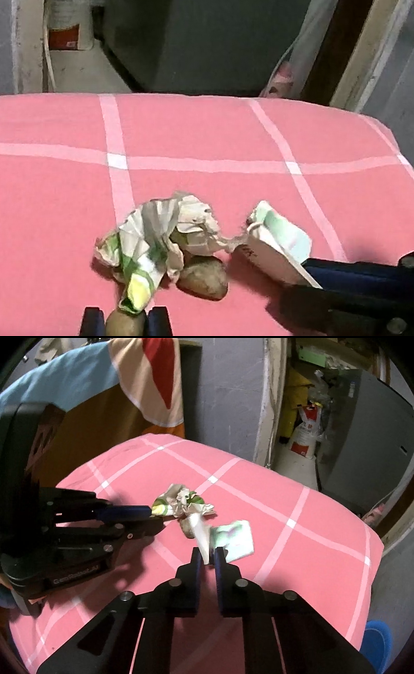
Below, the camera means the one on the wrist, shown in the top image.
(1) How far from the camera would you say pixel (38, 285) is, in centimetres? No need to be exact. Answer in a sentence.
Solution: Relative to the camera, pixel (38, 285) sits at a depth of 11 centimetres.
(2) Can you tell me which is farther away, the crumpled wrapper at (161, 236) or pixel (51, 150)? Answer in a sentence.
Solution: Out of the crumpled wrapper at (161, 236) and pixel (51, 150), the one further from the camera is pixel (51, 150).
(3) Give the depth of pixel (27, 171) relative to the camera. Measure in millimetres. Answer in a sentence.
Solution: The camera is separated from pixel (27, 171) by 146 millimetres.
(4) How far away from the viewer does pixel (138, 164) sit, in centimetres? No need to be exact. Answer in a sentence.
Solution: Along the camera's viewing axis, pixel (138, 164) is 18 centimetres out.
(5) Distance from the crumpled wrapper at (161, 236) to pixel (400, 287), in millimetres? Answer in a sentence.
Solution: The estimated distance from the crumpled wrapper at (161, 236) to pixel (400, 287) is 93 millimetres.
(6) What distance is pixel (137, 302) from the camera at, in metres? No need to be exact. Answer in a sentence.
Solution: The estimated depth of pixel (137, 302) from the camera is 0.11 metres.
